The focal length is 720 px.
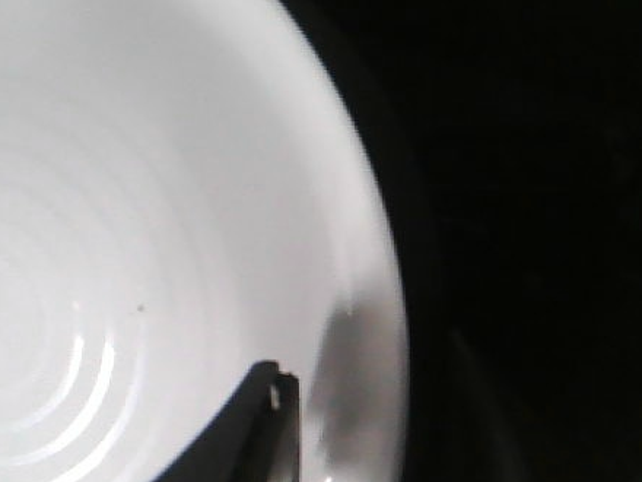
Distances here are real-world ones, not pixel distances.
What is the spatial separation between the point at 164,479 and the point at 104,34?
85 mm

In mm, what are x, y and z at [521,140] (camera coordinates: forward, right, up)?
(126, 36, 18)

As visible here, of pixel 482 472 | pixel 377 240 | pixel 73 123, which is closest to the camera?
pixel 482 472

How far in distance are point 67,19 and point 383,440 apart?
94 mm

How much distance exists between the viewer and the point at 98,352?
0.476 ft

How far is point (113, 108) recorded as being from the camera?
5.44 inches

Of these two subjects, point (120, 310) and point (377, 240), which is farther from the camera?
point (120, 310)

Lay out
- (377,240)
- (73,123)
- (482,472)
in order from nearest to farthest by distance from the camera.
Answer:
1. (482,472)
2. (377,240)
3. (73,123)

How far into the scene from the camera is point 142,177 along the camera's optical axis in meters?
0.14

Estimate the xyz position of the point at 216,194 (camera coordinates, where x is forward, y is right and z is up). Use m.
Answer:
(0.133, -0.019, 0.008)

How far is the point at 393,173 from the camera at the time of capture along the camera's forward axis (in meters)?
0.13

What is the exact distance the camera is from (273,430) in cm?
9.4

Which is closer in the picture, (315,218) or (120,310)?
(315,218)

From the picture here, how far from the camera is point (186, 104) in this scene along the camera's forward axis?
0.13 meters

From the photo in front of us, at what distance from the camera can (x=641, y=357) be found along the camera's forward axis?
0.399 ft

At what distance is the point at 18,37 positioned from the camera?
0.14 m

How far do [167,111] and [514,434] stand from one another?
84 millimetres

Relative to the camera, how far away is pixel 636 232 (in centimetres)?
12.0

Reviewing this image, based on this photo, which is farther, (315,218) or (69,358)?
(69,358)

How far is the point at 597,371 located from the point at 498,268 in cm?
2.4

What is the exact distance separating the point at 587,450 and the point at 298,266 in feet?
0.20

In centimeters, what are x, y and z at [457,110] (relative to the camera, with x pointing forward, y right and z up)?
(12.9, 2.5, 2.4)
